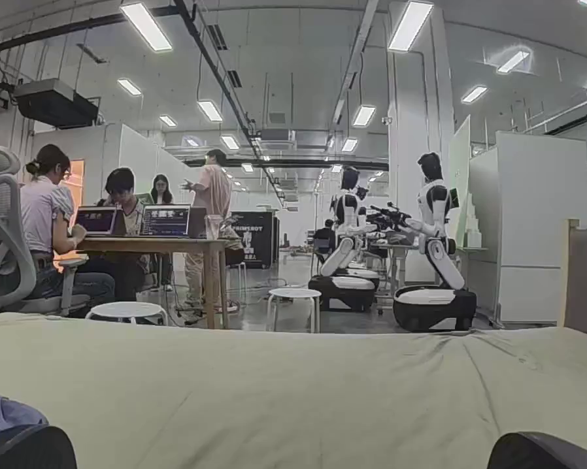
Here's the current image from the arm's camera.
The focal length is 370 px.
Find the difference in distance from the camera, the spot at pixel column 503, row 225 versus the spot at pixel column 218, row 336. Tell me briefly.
Depth difference is 1.94 m.
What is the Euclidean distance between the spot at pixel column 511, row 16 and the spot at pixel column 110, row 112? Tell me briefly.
~8.15 m
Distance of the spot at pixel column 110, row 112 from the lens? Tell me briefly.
Its depth is about 7.01 m.
